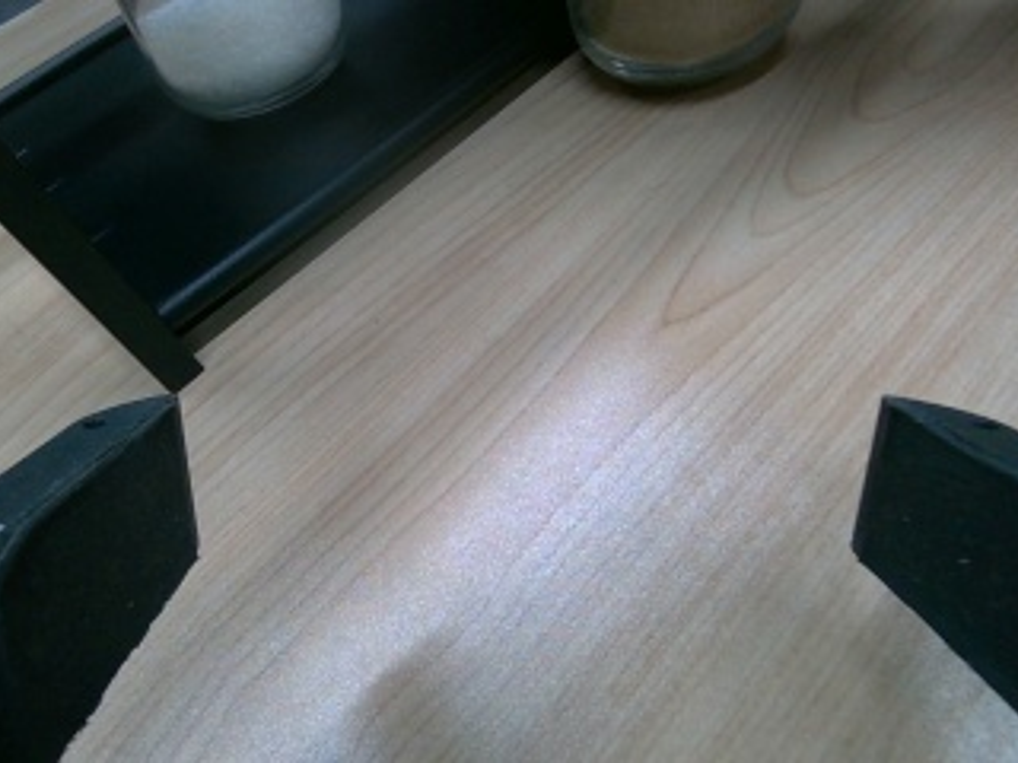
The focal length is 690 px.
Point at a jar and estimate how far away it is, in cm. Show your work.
Position in the image: (240, 55)
Opposite edges: (147, 58), (338, 58)
Span in pixels = 338 - 147 = 191 px
Real span ≈ 5.8 cm
Distance from the camera = focal length * real span / span in pixels = 690 * 5.8 / 191 = 21.0 cm
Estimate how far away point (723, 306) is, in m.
0.14
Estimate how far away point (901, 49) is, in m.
0.17
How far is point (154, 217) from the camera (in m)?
0.20
